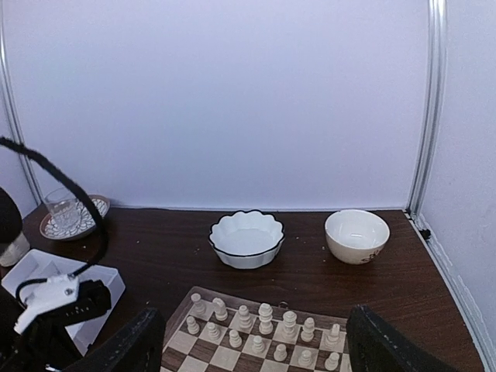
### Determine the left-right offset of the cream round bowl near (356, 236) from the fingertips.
right: 7.8 inches

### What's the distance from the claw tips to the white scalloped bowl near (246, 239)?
roughly 16.8 inches

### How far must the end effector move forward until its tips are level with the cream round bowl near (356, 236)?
roughly 12.9 inches

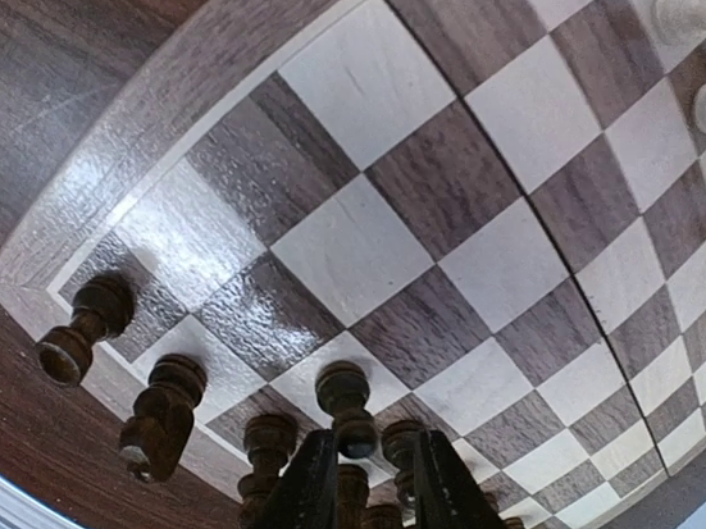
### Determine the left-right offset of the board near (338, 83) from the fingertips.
left: 0.3 inches

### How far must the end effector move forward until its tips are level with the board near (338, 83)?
roughly 1.4 inches

